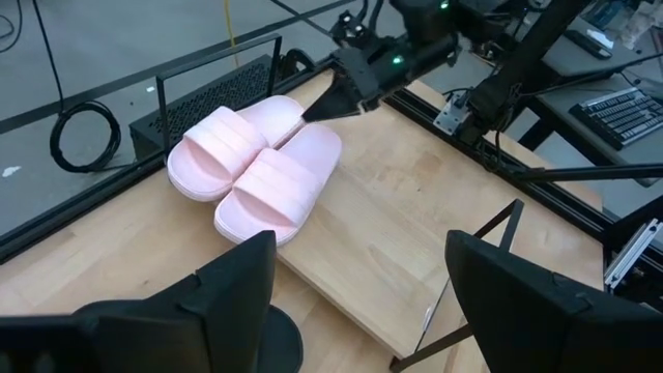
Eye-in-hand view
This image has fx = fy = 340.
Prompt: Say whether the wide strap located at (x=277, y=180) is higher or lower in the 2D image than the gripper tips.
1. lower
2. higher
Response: 2

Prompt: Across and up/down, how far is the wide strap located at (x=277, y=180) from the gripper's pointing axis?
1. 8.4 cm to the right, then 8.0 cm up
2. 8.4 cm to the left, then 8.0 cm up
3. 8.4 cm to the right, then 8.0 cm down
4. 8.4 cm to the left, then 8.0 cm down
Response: 4

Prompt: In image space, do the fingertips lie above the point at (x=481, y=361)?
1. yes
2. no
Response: 1

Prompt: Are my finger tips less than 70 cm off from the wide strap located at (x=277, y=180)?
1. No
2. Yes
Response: 2

